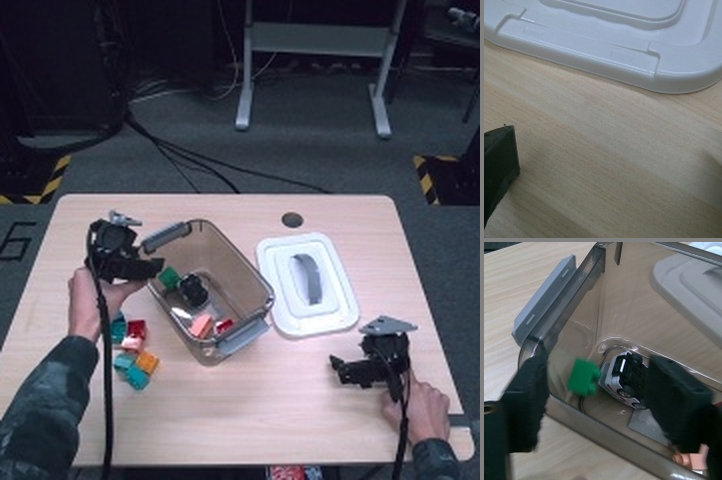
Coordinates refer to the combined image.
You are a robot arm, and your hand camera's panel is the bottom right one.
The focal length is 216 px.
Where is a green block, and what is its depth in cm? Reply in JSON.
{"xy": [584, 377], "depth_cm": 20.4}
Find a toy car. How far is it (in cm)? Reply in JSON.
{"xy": [624, 377], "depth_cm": 20.2}
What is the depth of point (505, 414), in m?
0.069
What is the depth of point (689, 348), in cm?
27.8
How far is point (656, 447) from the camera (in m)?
0.223
